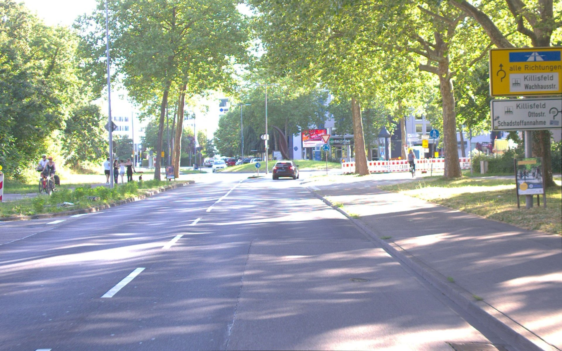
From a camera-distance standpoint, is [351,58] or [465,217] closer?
[465,217]

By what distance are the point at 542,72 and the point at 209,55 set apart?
40885mm

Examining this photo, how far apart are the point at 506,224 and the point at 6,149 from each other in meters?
41.3

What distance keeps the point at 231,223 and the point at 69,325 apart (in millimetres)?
15065

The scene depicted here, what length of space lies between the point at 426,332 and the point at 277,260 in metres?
6.10

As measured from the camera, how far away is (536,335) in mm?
8213

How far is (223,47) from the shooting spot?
61491 millimetres

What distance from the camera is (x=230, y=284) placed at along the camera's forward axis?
11916 mm

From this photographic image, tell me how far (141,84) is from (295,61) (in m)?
19.7

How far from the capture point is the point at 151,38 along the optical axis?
62643 millimetres

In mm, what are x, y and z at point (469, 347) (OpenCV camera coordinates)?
(1571, 1431, 8254)

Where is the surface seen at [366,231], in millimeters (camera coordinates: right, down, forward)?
(1799, 1227, 20716)

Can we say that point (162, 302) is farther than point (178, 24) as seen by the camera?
No

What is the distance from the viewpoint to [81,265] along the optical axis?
14342 millimetres

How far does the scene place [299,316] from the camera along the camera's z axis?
964 cm

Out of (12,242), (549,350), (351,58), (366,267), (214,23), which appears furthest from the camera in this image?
(214,23)

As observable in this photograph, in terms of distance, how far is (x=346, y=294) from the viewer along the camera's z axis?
11.3 metres

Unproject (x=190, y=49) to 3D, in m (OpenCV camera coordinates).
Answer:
(-5.49, -7.55, 62.41)

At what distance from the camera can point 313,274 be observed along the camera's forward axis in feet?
43.3

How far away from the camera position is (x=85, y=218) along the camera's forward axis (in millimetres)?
27072

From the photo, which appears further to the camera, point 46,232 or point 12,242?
point 46,232

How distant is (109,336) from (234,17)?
54598 mm

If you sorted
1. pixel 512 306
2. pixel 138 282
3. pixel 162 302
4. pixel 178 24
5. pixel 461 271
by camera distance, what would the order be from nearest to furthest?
pixel 512 306 < pixel 162 302 < pixel 138 282 < pixel 461 271 < pixel 178 24
